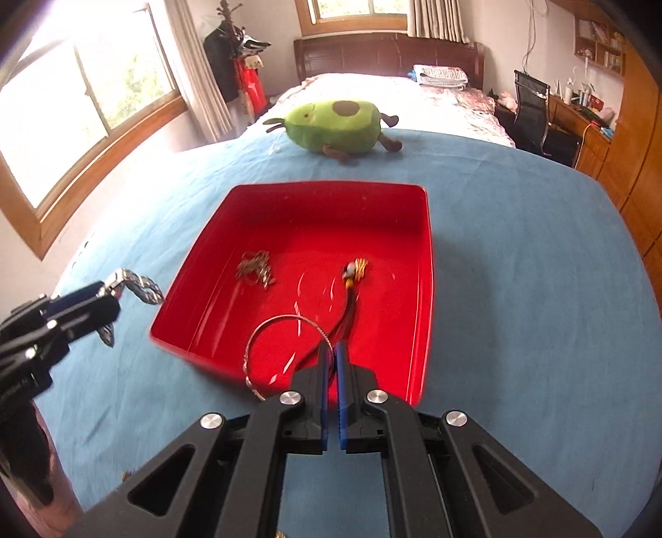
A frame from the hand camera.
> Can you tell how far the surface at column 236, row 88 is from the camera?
Approximately 1.760 m.
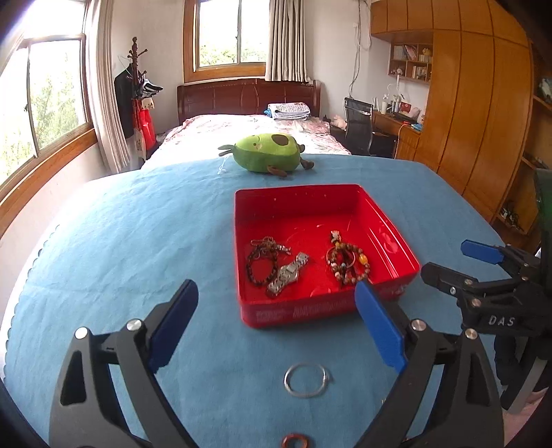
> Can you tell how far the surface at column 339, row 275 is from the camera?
Approximately 0.308 m.
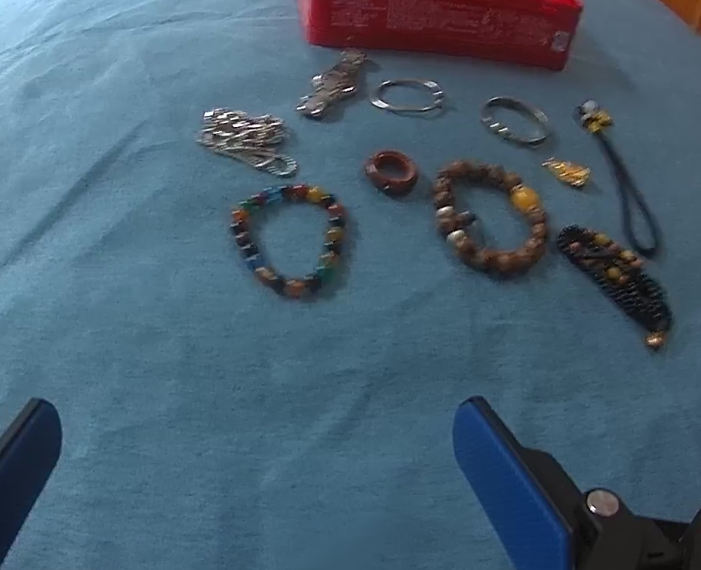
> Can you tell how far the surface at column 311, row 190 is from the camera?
Approximately 0.246 m.
